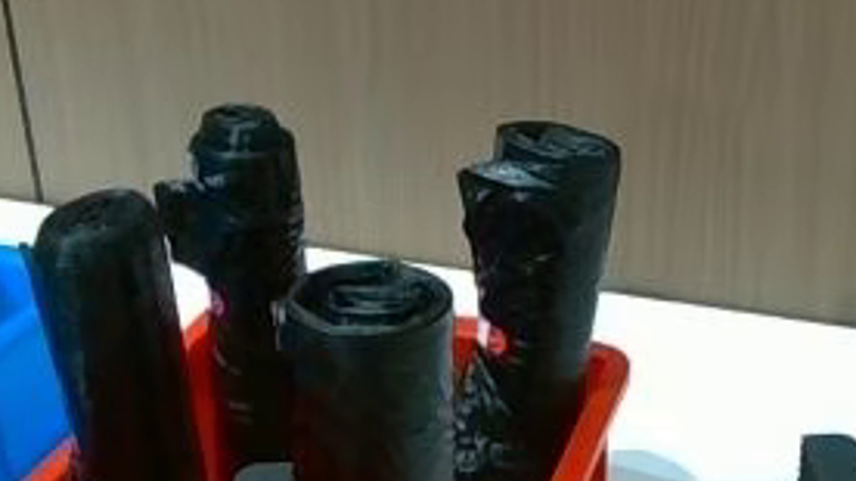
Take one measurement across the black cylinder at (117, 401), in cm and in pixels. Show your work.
Actual size ~ 3.6 cm
Edges: (70, 408), (187, 393)
Size in the image = sqrt((187 - 70)**2 + (408 - 393)**2) = 118 px
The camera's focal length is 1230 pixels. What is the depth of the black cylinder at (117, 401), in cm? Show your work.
Depth = focal length * actual size / size in the image = 1230 * 3.6 / 118 = 37.5 cm
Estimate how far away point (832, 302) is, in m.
0.63
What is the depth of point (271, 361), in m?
0.48
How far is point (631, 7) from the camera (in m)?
0.60
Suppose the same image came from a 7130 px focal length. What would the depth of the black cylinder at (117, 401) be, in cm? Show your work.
Depth = focal length * actual size / size in the image = 7130 * 3.6 / 118 = 217.5 cm
